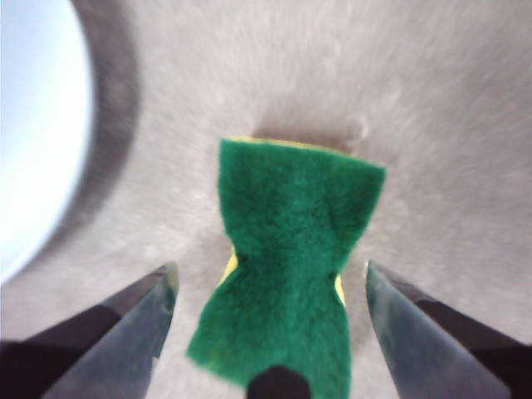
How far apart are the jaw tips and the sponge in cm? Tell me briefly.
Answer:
The sponge sits 3.1 centimetres from the gripper's fingertips.
